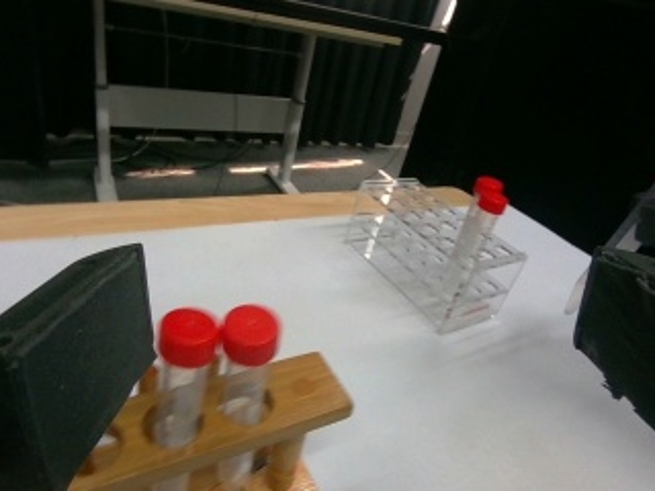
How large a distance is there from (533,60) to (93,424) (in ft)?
4.867

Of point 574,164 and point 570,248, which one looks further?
point 574,164

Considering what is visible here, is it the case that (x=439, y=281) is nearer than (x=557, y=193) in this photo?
Yes

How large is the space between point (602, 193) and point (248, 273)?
1041 mm

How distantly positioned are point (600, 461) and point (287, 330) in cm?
24.2

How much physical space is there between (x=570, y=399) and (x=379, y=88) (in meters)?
2.408

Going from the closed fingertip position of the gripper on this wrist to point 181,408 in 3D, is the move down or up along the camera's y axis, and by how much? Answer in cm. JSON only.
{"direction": "down", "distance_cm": 5.0}

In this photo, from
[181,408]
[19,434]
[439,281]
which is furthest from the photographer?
[439,281]

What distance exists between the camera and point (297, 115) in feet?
6.033

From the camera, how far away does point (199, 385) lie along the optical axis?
157 millimetres

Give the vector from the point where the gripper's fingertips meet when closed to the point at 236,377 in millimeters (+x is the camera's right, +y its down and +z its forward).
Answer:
(-41, 40, 46)

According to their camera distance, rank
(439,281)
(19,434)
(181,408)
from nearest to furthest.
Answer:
1. (19,434)
2. (181,408)
3. (439,281)

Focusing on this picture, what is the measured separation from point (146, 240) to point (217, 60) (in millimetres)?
1805

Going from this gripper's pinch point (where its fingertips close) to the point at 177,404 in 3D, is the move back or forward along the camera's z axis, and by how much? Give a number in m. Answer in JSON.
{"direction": "forward", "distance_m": 0.042}

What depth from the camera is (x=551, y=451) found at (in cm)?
30.9

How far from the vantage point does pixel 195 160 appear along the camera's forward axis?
204.9 centimetres

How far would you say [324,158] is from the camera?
2.418 meters

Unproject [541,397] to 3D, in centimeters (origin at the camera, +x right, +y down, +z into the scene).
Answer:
(16.9, 12.1, 35.2)

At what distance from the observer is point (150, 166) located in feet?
6.210

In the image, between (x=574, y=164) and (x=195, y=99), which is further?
(x=195, y=99)

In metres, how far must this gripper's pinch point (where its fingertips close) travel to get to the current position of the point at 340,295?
0.295

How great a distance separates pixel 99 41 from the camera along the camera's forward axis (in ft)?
4.550

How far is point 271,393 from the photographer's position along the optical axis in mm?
192

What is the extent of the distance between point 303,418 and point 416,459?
0.131 m

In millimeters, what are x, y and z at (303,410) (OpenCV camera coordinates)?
(-10, 70, 188)

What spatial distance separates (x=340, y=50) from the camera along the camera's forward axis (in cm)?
228.3

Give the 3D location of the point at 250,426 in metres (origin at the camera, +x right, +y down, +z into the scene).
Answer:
(-0.031, 0.072, 0.176)
